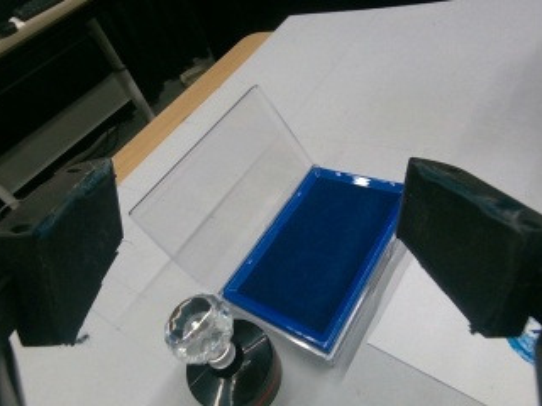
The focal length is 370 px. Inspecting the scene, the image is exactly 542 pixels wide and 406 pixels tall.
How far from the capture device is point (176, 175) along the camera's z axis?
9.28 inches

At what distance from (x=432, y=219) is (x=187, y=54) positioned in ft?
7.830

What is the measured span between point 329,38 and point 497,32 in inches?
7.72

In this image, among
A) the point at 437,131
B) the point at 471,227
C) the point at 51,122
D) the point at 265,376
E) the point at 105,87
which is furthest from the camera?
the point at 105,87

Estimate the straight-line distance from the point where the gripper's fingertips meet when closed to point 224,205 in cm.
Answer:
16.8

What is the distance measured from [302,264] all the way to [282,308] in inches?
1.32

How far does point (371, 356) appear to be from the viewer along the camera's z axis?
0.210 meters

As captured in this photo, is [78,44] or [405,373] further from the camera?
[78,44]

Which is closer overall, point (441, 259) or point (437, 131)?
point (441, 259)

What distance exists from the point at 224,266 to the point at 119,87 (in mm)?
1698

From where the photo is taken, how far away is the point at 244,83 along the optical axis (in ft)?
1.609

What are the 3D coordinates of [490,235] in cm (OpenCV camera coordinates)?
(4.3, 0.7, 7.6)

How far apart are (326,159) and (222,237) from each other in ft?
0.407

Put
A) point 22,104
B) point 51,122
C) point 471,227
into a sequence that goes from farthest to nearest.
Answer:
1. point 51,122
2. point 22,104
3. point 471,227

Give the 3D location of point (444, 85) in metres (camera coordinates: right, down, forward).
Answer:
(0.164, -0.112, 0.362)

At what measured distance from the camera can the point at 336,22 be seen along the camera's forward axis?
53.4cm

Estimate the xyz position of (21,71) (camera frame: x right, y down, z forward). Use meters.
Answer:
(-0.975, -0.513, 1.350)

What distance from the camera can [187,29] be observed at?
2.161 metres

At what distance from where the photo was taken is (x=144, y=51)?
1972mm

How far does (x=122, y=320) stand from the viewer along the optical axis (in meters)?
0.275

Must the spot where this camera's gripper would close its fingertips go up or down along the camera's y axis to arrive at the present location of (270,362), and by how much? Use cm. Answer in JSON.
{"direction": "down", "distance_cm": 9.2}

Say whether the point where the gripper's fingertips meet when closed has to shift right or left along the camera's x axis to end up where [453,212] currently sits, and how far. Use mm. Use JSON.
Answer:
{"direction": "right", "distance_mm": 45}

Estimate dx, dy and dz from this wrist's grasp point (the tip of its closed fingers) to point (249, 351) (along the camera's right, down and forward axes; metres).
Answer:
(-0.008, 0.087, 0.097)

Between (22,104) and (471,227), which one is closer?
(471,227)

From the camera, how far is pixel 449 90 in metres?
0.354

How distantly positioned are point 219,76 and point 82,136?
1.333 m

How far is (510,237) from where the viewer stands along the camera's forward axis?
0.072 meters
